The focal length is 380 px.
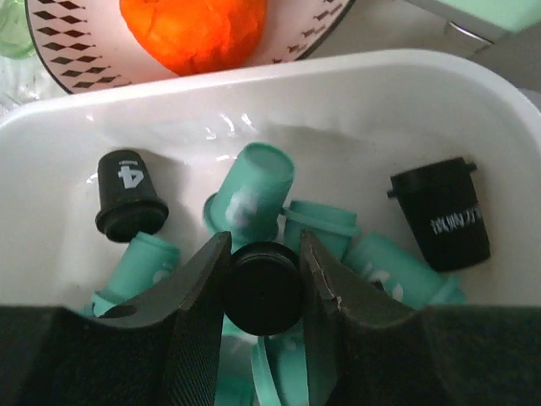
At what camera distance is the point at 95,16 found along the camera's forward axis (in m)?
0.227

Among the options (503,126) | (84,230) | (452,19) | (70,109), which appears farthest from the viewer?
(84,230)

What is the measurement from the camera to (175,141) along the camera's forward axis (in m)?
0.195

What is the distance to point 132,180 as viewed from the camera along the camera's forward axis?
0.611 ft

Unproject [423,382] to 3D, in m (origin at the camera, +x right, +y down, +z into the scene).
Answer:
(0.016, 0.019, 0.039)

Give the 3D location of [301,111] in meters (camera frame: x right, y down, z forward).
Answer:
(0.013, -0.039, 0.161)

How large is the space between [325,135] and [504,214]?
0.269 feet

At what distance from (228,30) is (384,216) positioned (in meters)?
0.110

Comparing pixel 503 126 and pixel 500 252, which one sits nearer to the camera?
pixel 503 126

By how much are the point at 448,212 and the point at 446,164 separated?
0.018 metres

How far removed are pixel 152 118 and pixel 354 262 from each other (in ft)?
0.354

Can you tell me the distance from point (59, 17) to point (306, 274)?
0.217 m

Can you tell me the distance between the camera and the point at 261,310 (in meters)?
0.117

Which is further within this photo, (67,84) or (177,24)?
(67,84)

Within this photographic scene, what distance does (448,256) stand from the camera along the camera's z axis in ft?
0.475

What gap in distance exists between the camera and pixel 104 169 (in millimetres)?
192

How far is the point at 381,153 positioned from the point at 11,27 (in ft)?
0.787

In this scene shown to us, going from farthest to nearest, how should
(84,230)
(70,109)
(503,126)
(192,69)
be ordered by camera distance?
(84,230)
(192,69)
(70,109)
(503,126)

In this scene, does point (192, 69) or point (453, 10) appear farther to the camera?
point (192, 69)

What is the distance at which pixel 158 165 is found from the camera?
208mm

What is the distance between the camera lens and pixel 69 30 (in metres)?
0.217

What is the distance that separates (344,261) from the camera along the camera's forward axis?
15.1 cm

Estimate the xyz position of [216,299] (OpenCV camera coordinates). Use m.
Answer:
(-0.015, 0.027, 0.107)
